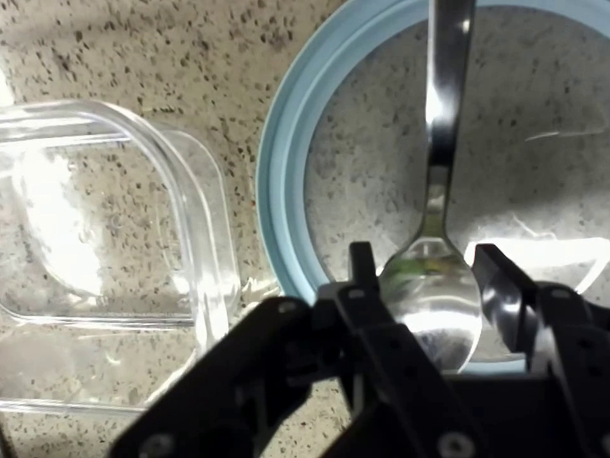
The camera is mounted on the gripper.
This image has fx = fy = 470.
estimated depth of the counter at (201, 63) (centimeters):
21.7
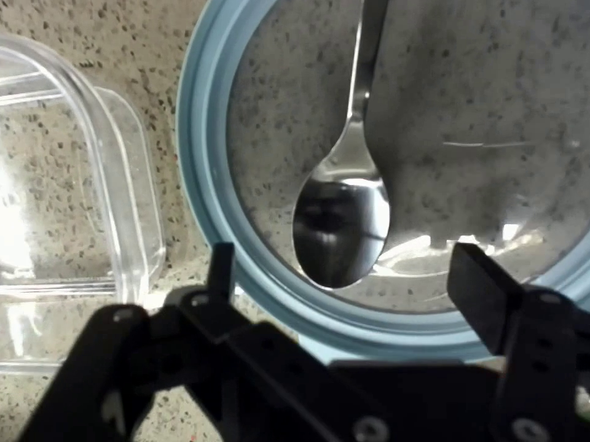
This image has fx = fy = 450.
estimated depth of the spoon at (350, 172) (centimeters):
18.8
